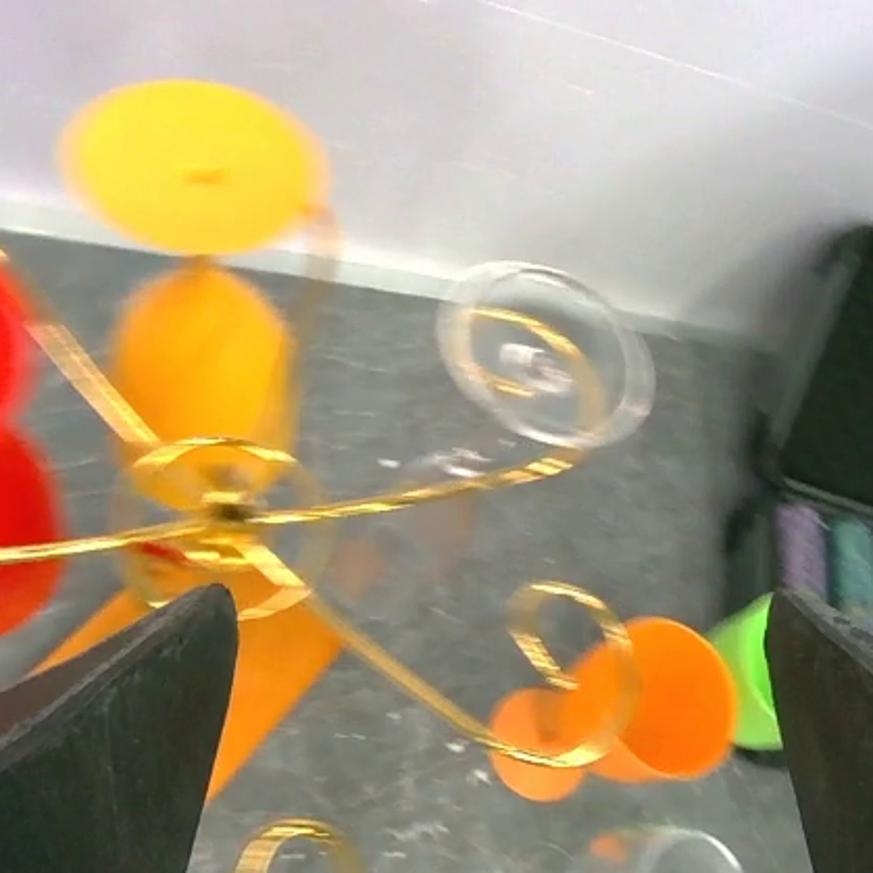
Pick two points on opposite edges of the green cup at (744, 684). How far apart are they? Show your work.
True span ≈ 8.0 cm
Opposite edges: (739, 613), (749, 748)
Span in the image = √((749 - 739)² + (748 - 613)²) = 135 px
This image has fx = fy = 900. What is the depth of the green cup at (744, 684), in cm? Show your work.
Distance = focal length · true span / span in the image = 900 · 8.0 / 135 = 53.3 cm
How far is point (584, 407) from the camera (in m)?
0.30
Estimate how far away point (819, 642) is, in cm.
12.4
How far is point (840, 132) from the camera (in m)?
0.64
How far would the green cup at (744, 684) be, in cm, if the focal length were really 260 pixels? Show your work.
Distance = focal length · true span / span in the image = 260 · 8.0 / 135 = 15.4 cm
